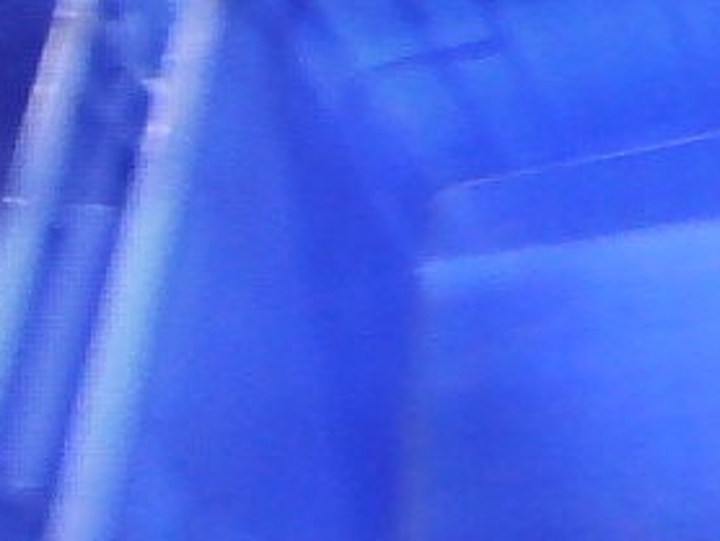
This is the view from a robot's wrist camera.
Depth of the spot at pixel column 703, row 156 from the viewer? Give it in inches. 20.2 in.
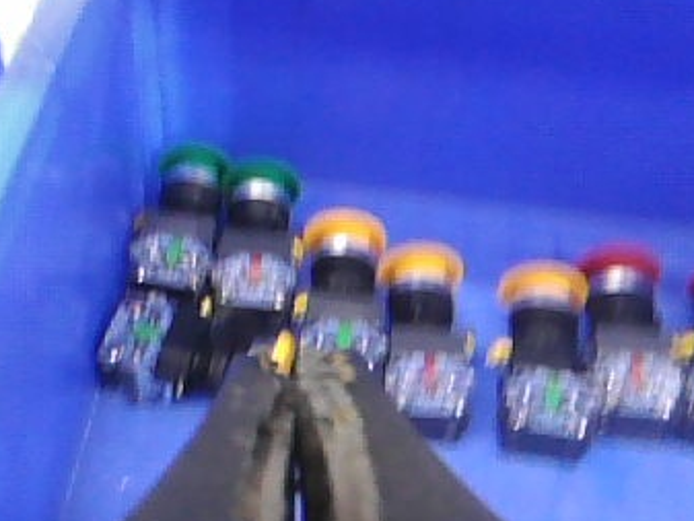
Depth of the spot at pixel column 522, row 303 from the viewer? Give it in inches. 17.4 in.
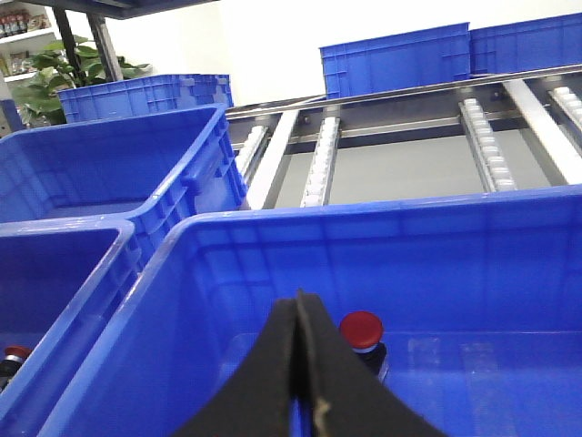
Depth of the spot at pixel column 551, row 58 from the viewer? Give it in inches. 62.3 in.
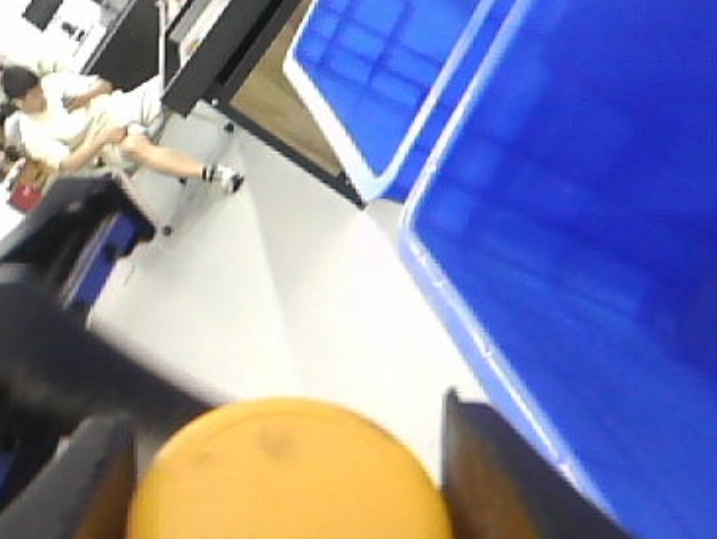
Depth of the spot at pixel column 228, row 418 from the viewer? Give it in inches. 4.3 in.
